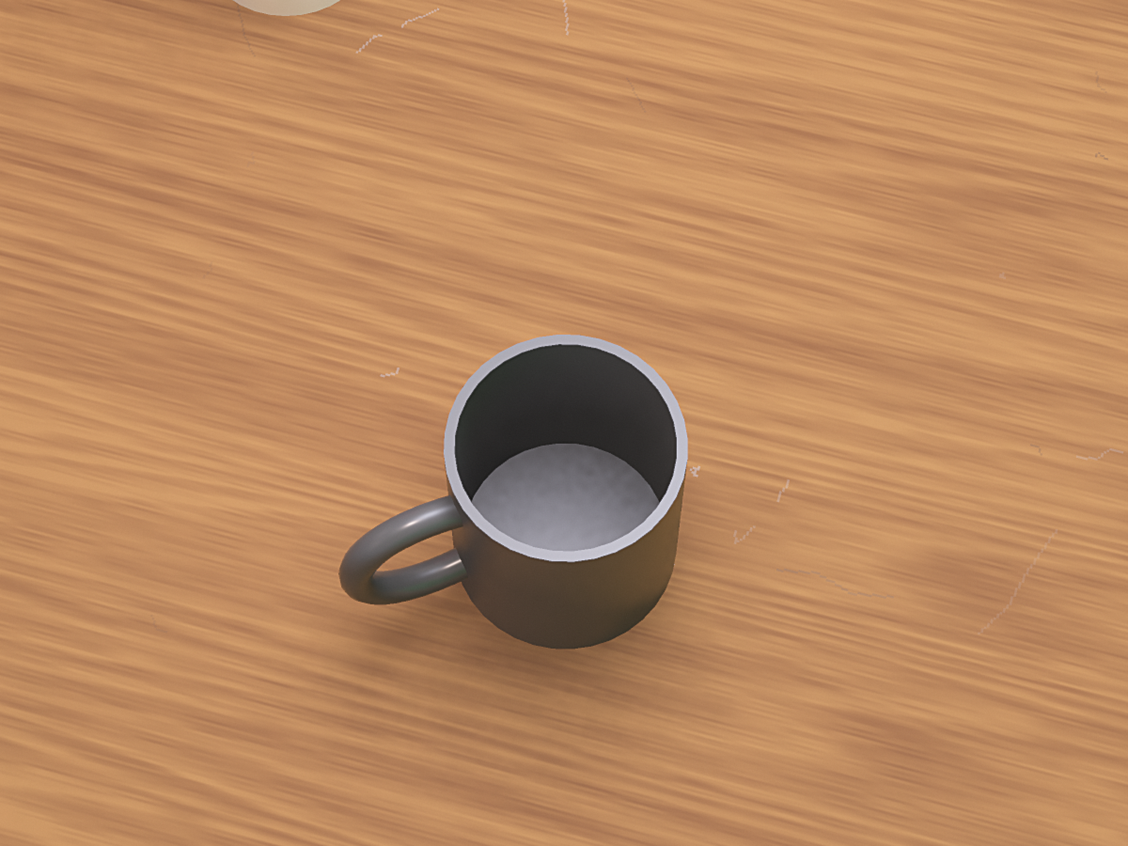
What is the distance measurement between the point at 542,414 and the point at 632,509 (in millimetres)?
43

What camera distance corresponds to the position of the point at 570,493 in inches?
33.66

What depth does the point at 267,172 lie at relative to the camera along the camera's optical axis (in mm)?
901

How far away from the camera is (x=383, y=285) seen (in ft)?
2.906

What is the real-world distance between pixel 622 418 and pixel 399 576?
8.1 centimetres

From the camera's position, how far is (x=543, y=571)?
2.545ft

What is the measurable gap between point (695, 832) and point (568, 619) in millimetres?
74

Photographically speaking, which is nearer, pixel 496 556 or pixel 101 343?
pixel 496 556

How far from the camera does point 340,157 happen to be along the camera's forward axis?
0.903m

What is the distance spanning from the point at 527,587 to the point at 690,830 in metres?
0.092

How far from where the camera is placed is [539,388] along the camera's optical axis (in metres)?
0.818

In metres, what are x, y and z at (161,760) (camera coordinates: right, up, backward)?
(-0.120, -0.101, -0.827)

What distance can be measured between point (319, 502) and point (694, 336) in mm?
130

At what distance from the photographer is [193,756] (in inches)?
32.58

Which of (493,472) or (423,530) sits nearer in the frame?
(423,530)

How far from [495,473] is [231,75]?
0.548 feet

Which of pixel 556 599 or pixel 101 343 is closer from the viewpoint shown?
pixel 556 599

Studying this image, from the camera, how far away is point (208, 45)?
0.918 metres

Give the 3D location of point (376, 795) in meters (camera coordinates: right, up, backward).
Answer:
(-0.056, -0.111, -0.823)

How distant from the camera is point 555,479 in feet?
2.810

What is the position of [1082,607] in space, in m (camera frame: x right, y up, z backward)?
(0.158, -0.056, -0.846)
